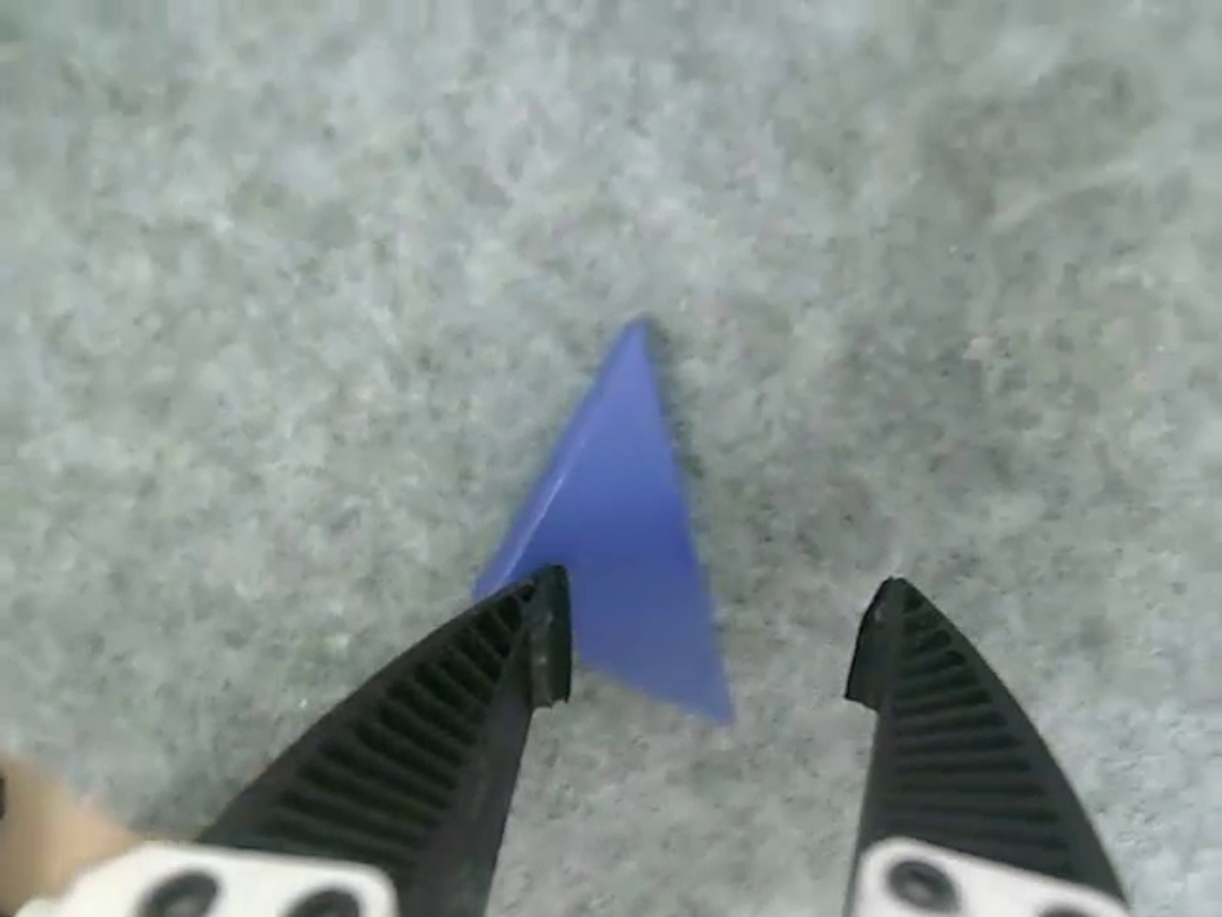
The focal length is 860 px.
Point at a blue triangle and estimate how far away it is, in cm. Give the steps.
Position in the image: (604, 514)
Opposite edges: (489, 564), (688, 519)
Size in pixels = √((688 - 489)² + (564 - 519)²) = 204 px
Physical size ≈ 3.2 cm
Distance = focal length × physical size / size in pixels = 860 × 3.2 / 204 = 13.5 cm
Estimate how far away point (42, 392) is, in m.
0.117
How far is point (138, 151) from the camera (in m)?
0.110
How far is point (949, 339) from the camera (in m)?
0.138
